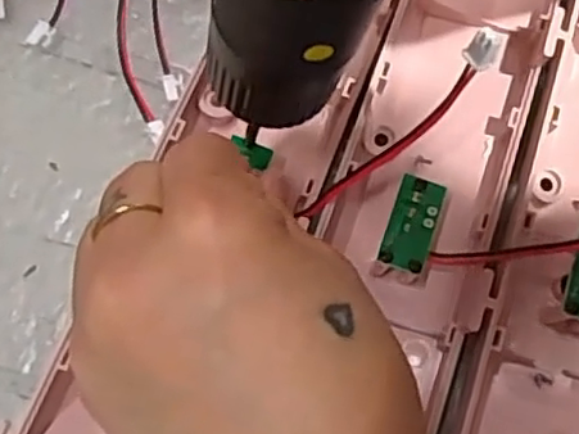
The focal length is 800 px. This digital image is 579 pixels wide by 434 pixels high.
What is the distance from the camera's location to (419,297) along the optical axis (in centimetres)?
25.1

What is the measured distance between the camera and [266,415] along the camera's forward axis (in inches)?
6.65

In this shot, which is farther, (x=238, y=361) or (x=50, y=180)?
(x=50, y=180)

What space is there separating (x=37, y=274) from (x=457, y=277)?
0.134m

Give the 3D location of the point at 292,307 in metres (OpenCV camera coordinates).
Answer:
(0.001, 0.019, 0.172)

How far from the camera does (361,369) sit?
0.177 m

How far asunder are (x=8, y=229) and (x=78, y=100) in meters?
0.049

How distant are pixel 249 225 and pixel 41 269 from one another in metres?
0.123

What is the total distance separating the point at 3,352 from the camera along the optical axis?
0.874ft

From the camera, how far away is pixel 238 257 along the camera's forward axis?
170 millimetres

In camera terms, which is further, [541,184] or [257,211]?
[541,184]

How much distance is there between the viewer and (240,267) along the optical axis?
17.0 centimetres

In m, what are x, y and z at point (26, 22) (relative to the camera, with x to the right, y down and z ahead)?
(-0.092, -0.069, 0.297)

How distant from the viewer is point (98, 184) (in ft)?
0.914

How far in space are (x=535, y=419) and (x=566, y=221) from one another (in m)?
0.065

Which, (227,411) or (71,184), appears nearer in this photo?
(227,411)

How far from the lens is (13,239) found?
0.908 ft

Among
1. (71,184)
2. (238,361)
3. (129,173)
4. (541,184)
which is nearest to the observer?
(238,361)

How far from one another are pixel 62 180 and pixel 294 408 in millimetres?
144

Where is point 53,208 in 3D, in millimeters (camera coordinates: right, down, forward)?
(-76, -3, 278)

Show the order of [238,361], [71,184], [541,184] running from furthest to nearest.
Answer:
[71,184] → [541,184] → [238,361]

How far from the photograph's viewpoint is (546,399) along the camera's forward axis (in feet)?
0.788
